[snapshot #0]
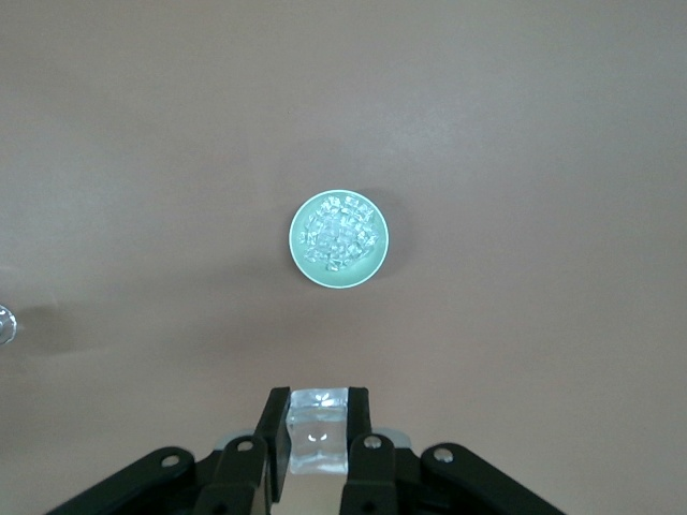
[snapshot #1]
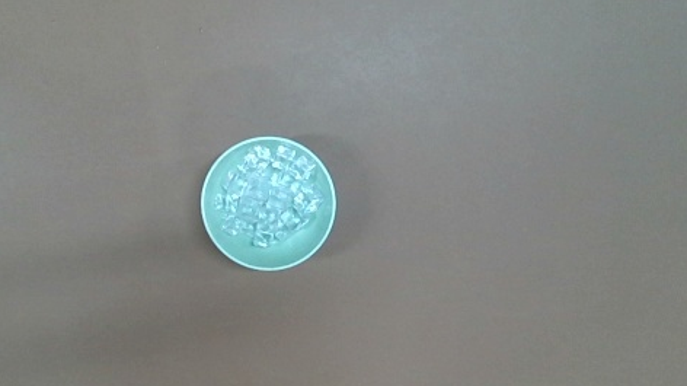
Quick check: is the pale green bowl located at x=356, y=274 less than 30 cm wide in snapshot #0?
yes

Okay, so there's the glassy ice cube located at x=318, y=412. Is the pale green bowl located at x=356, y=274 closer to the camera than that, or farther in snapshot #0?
farther

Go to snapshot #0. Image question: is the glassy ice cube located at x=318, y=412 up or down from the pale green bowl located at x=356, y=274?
down

